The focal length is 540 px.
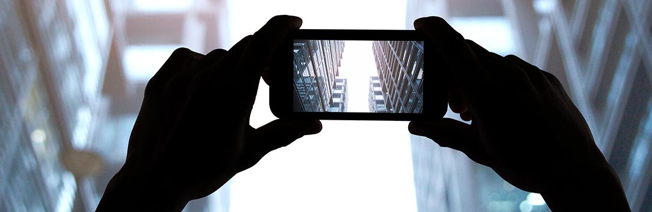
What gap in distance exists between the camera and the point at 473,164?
14720 millimetres

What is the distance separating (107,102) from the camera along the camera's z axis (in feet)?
36.4

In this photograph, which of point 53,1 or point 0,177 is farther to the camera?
point 53,1

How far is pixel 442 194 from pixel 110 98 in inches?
565

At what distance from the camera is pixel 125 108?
38.3 ft

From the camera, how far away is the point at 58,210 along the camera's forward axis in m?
9.17

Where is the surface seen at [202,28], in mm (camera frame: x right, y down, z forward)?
(-3636, -2269, 15664)

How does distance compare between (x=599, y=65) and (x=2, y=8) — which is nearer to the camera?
(x=2, y=8)

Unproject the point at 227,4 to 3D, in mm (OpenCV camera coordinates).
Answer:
(-3300, -3397, 17873)

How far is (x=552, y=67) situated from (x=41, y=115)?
31.6ft

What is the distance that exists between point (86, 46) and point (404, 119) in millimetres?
9142

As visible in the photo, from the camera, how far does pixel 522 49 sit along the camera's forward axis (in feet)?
41.2

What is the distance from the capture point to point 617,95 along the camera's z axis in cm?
847

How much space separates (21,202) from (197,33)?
28.1 ft

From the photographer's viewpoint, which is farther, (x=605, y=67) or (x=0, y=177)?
(x=605, y=67)

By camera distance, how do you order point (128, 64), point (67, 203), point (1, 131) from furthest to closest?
point (128, 64) > point (67, 203) > point (1, 131)

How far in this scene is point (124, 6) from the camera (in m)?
11.8

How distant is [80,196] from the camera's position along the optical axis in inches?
411

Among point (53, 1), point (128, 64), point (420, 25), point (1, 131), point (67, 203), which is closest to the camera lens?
point (420, 25)

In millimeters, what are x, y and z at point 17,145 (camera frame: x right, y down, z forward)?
(-4192, 538, 7060)

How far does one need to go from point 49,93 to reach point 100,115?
2402mm

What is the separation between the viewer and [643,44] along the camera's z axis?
7023 mm

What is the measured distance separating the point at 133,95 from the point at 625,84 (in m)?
9.39
